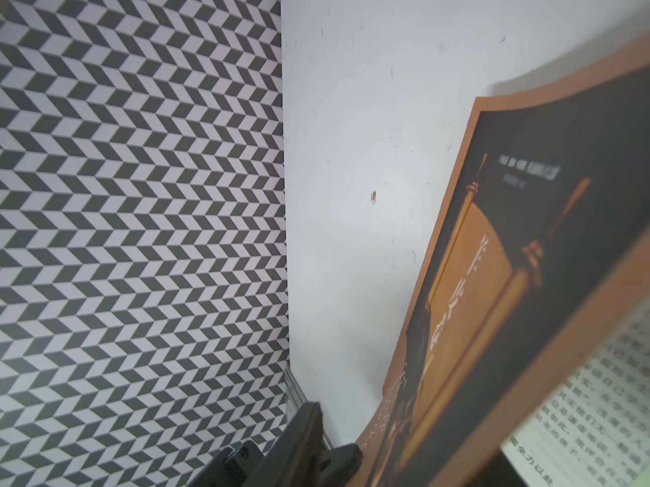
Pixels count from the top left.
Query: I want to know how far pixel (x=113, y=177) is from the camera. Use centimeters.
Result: 44.7 cm
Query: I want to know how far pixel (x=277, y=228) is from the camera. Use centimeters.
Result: 56.0 cm
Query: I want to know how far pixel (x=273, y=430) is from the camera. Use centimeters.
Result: 62.3 cm
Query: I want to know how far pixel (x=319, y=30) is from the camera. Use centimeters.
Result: 34.4 cm
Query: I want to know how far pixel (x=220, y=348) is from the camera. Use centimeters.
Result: 54.9 cm
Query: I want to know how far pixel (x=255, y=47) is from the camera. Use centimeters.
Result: 50.0 cm
